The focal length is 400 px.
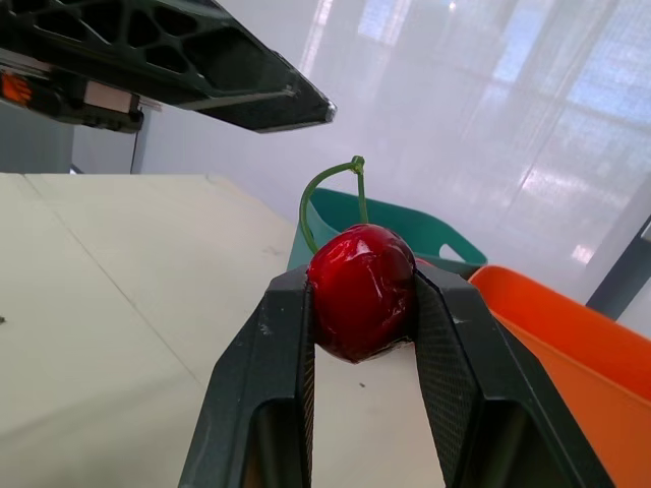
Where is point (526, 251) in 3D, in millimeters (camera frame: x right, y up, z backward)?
(354, -12, -695)

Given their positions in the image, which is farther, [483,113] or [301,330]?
[483,113]

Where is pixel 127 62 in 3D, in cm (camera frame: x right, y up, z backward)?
(-4.7, 4.3, -9.2)

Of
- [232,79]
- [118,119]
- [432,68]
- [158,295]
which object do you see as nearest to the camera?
[232,79]

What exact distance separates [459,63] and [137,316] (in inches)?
26.13

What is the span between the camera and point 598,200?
622 mm

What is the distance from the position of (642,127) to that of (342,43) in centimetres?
57.0

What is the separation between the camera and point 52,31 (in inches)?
3.53

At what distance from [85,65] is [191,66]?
0.028 m

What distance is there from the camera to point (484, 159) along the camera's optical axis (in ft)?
2.323

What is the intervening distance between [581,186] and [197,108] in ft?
2.280

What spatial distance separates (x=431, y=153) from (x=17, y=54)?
0.734 m

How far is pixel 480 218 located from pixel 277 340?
72.7cm

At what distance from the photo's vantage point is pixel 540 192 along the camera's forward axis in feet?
2.186

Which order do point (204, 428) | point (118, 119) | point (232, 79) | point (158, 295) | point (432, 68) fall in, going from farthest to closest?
point (432, 68) > point (158, 295) > point (118, 119) > point (232, 79) > point (204, 428)

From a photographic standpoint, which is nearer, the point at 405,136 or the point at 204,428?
the point at 204,428

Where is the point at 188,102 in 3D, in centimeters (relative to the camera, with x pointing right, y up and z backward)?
(-3.4, 3.6, -9.8)

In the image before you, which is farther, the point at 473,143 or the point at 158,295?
the point at 473,143

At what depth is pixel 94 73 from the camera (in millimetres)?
98

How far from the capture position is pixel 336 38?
33.33 inches

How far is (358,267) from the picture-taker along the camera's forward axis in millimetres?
83

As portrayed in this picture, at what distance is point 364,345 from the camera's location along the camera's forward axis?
83 mm

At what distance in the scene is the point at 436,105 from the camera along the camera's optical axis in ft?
2.441
